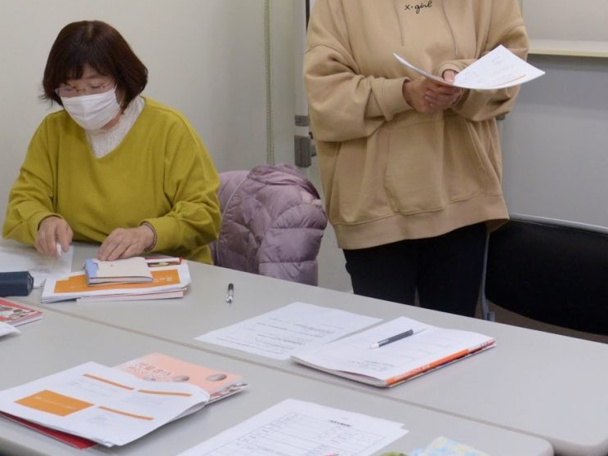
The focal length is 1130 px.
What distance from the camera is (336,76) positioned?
2.60 meters

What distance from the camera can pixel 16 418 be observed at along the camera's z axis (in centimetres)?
180

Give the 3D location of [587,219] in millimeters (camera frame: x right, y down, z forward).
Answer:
(1208, -35, 4755)

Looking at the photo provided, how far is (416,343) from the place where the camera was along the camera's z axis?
2.04 metres

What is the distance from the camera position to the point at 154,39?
3.83 meters

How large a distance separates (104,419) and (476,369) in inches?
24.2

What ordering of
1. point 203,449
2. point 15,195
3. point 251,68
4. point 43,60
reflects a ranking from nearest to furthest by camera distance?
1. point 203,449
2. point 15,195
3. point 43,60
4. point 251,68

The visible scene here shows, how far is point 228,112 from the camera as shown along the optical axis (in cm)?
411

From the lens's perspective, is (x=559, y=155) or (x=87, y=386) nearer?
(x=87, y=386)

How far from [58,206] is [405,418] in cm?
142

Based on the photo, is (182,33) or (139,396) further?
(182,33)

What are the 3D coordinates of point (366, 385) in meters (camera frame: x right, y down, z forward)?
(0.11, 0.26, 1.89)

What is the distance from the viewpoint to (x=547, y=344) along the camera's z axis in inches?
80.4

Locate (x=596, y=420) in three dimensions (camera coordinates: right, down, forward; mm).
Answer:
(440, 288, 1697)

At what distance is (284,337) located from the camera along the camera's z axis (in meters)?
2.13

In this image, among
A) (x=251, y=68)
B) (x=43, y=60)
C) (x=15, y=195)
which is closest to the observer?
(x=15, y=195)

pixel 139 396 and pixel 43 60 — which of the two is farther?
pixel 43 60

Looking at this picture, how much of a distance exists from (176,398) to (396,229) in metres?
0.92

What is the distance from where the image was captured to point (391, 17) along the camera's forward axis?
2647 mm

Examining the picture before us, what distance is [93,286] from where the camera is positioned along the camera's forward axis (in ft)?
8.12

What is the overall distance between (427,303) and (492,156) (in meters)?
0.39

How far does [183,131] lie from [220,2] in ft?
4.31

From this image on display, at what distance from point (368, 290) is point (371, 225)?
18 centimetres
